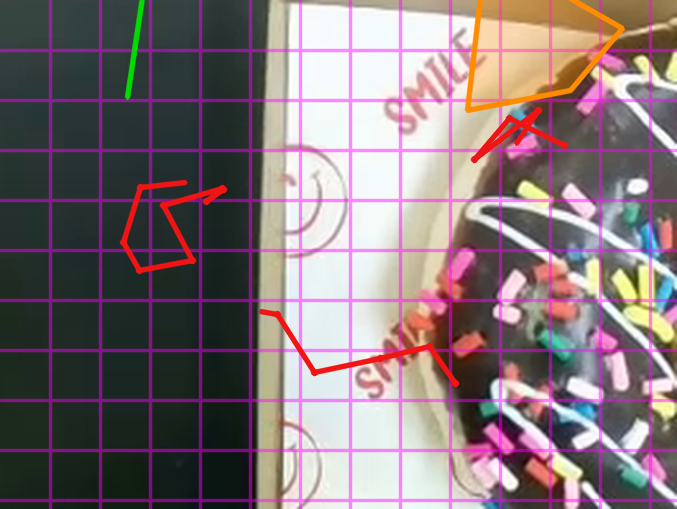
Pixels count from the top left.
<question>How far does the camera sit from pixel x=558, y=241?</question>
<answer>12.9 centimetres.</answer>
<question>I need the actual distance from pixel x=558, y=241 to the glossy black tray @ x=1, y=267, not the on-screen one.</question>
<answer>8.1 centimetres.</answer>
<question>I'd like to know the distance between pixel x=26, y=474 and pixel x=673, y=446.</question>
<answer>10.1 centimetres.</answer>
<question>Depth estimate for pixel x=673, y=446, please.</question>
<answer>13.7 centimetres.</answer>
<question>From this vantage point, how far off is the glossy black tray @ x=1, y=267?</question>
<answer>13.3 centimetres.</answer>
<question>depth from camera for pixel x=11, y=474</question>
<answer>13.7 centimetres.</answer>
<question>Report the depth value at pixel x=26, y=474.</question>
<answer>13.7 centimetres.</answer>
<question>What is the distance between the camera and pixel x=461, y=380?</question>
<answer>13.7 centimetres.</answer>
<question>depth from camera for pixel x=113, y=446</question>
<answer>13.9 centimetres.</answer>
